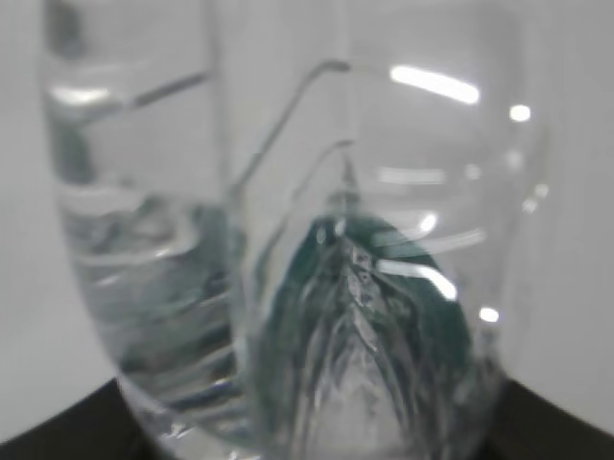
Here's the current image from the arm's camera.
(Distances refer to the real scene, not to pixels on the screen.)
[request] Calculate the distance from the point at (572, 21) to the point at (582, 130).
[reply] 71 mm
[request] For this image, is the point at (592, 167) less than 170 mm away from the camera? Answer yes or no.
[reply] no
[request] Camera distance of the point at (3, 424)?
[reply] 235 mm
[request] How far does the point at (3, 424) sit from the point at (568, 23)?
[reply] 396 mm
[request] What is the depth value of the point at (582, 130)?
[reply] 296 mm
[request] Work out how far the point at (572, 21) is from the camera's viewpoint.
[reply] 302 mm
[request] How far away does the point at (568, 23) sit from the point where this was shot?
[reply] 303 mm
